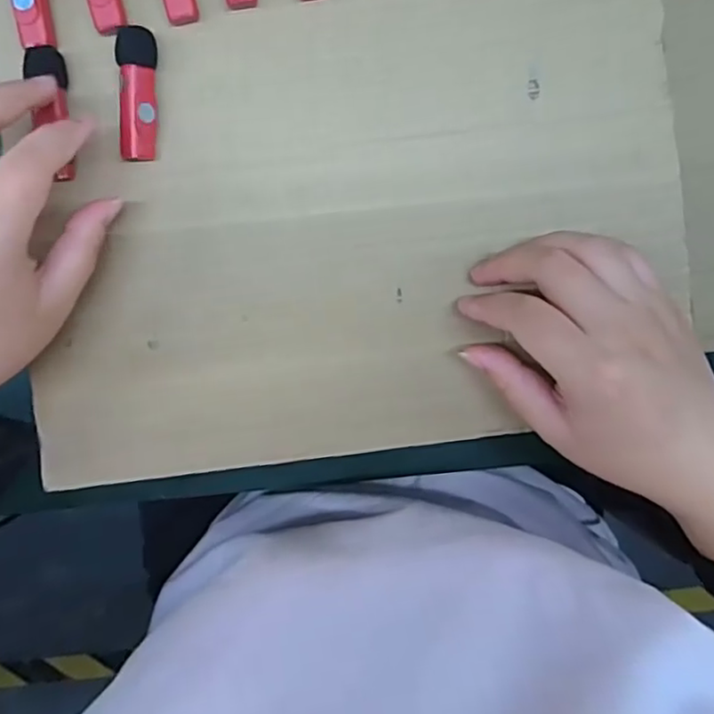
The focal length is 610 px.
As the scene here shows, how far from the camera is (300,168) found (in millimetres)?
307

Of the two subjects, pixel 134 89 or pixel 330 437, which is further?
pixel 330 437

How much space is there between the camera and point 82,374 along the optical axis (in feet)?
1.041

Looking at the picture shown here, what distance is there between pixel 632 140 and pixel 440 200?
106mm

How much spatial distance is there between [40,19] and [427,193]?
0.212 meters

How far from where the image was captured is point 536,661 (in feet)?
0.773

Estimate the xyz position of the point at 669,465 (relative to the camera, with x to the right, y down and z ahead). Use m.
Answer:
(0.132, 0.043, 0.275)

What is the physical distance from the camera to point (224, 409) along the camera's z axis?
329 mm

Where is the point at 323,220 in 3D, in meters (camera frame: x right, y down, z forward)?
(-0.018, -0.074, 0.315)

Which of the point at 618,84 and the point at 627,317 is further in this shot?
the point at 618,84

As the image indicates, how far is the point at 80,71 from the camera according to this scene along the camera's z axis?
11.38 inches

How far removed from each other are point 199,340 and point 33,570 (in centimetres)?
88.3

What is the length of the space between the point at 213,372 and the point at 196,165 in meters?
0.109

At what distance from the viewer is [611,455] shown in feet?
0.932

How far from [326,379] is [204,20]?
197 millimetres

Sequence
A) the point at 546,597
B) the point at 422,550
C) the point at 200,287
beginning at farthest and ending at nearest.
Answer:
the point at 200,287 → the point at 422,550 → the point at 546,597

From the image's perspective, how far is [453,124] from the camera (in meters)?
0.302

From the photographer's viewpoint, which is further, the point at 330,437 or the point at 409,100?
the point at 330,437

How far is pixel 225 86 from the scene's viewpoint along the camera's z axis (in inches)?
11.54

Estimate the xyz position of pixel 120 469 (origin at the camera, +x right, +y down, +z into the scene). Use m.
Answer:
(-0.124, 0.055, 0.329)

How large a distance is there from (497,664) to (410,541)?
0.068m

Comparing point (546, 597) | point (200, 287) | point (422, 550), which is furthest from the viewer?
point (200, 287)

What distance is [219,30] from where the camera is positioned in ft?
0.941
